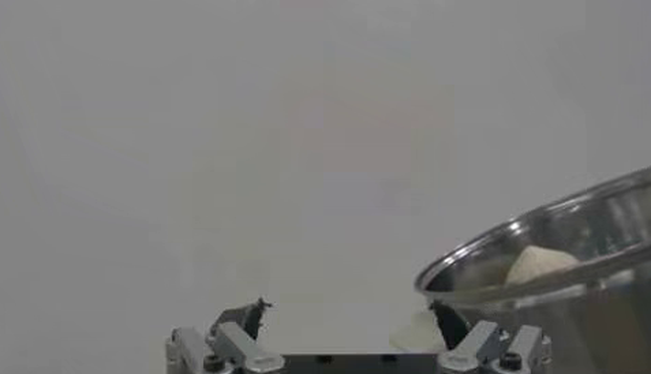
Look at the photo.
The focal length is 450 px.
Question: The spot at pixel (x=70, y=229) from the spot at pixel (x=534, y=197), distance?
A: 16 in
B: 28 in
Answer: B

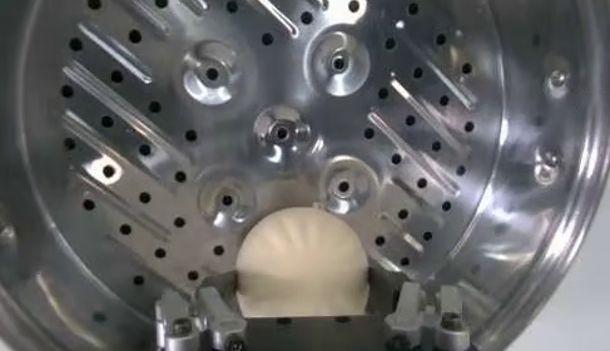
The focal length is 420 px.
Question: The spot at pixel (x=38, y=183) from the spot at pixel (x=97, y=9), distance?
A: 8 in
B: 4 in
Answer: B

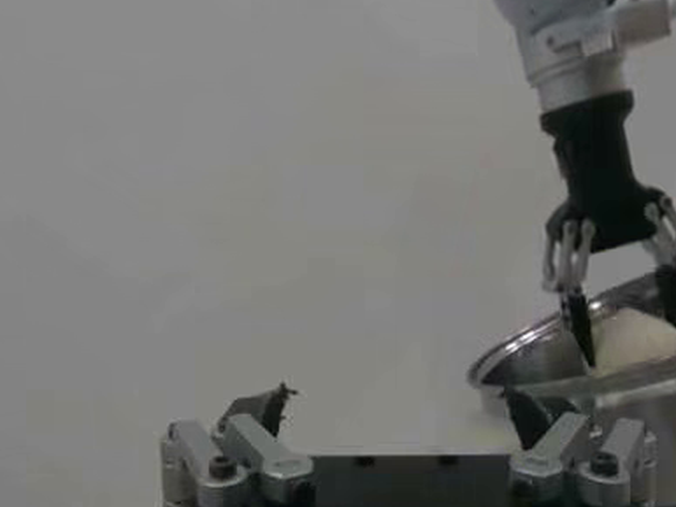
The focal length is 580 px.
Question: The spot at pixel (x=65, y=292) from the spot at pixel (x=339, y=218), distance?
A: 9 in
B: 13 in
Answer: B

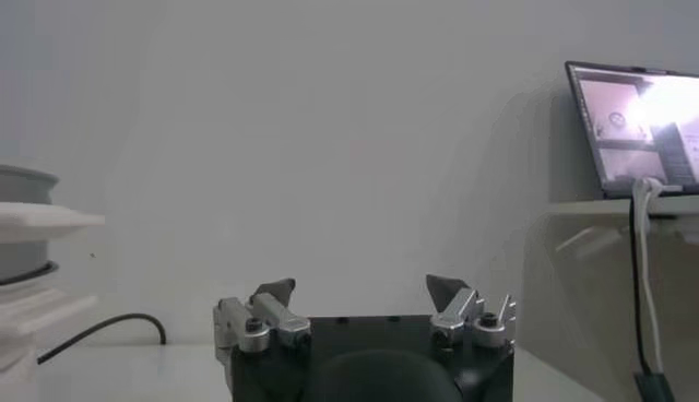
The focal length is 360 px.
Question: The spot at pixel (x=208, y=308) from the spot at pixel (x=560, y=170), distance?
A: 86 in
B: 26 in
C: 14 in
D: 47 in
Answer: B

